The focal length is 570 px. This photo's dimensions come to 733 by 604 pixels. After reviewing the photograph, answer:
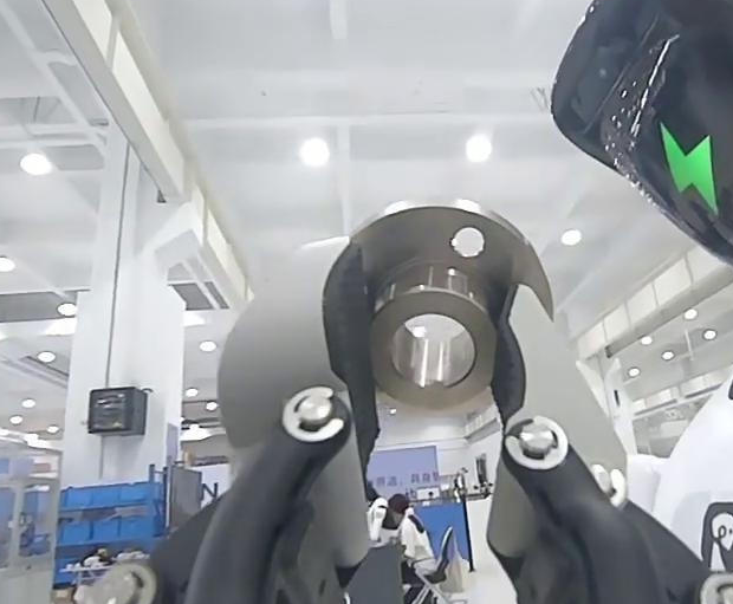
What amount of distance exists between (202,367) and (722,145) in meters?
9.343

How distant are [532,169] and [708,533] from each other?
707.8cm

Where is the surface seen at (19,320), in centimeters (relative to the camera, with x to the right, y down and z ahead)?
(-498.1, 27.1, 850.4)

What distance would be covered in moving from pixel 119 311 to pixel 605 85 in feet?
22.872

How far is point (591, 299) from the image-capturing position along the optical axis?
371.56 inches

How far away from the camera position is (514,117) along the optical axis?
6125mm

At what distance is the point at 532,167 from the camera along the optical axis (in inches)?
268.02

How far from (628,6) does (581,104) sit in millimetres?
76

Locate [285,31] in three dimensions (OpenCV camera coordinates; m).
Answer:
(-0.747, -2.499, 5.278)

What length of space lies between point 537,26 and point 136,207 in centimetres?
474.2

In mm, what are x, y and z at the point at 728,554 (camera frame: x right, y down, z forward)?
(163, 115, 236)

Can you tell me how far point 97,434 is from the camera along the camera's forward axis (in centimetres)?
660.9

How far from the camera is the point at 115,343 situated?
657.7 centimetres

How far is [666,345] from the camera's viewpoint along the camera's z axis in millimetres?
9011

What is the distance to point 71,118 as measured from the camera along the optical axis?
6129mm

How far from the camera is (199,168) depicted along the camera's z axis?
6864 mm

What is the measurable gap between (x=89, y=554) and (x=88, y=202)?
12.994 feet

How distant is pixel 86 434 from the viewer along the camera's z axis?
21.508 feet
